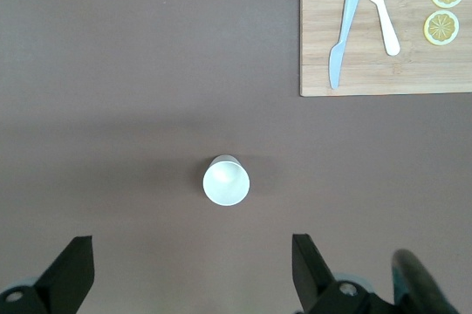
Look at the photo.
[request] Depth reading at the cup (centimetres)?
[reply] Approx. 57.9cm.
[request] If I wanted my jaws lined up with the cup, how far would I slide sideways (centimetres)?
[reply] Right by 3.3cm.
